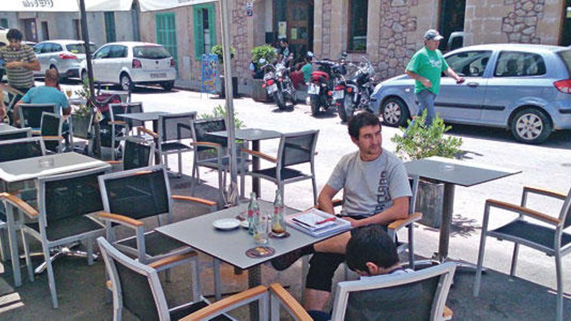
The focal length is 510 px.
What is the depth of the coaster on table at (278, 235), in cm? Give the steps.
Edges: (268, 235), (290, 235)
True size: about 11.5 cm
Apparent size = 290 - 268 = 22 px
Depth = focal length * true size / apparent size = 510 * 11.5 / 22 = 266.6 cm
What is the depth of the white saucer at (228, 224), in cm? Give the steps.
Edges: (212, 225), (241, 222)
True size: about 16.1 cm
Apparent size = sqrt((241 - 212)^2 + (225 - 222)^2) = 29 px
Depth = focal length * true size / apparent size = 510 * 16.1 / 29 = 283.1 cm
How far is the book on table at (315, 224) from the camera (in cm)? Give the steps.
Edges: (286, 217), (351, 227)
True size: about 36.9 cm
Apparent size = sqrt((351 - 286)^2 + (227 - 217)^2) = 66 px
Depth = focal length * true size / apparent size = 510 * 36.9 / 66 = 285.1 cm
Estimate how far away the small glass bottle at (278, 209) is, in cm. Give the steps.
Edges: (278, 188), (278, 236)
True size: about 26.2 cm
Apparent size = 236 - 188 = 48 px
Depth = focal length * true size / apparent size = 510 * 26.2 / 48 = 278.4 cm
